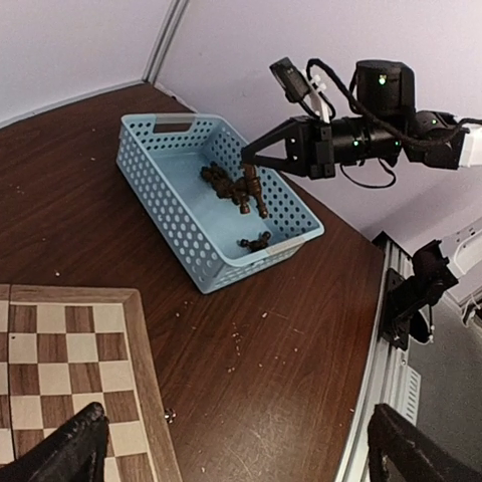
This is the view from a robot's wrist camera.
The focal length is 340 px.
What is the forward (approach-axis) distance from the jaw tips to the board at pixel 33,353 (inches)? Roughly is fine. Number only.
5
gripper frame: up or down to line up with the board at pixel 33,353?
down
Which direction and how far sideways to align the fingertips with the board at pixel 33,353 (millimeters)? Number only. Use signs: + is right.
-190
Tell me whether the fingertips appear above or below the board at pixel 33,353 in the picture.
below
